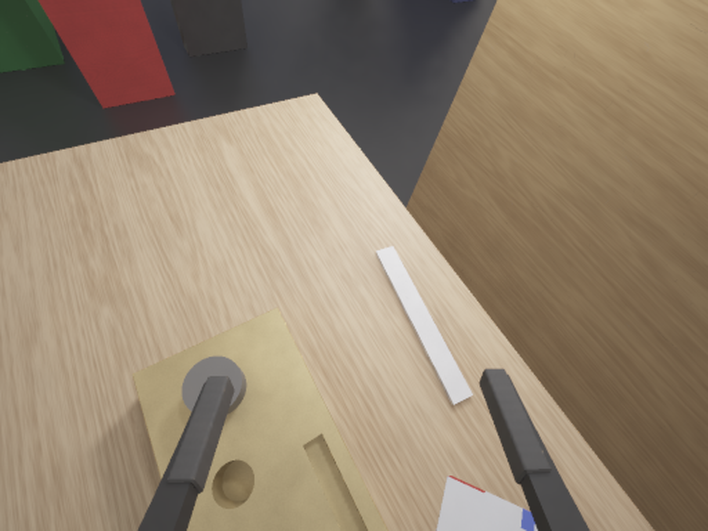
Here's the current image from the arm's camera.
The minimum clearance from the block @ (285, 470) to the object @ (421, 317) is 8.9 centimetres.
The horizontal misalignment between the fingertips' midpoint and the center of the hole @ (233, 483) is 6.5 centimetres.
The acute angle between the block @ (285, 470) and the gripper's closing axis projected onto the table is 61°.
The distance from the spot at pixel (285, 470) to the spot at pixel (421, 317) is 15.3 centimetres.
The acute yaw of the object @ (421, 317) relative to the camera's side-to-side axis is 67°.
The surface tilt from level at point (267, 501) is 0°.
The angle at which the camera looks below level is 60°.
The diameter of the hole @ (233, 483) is 2.3 centimetres.
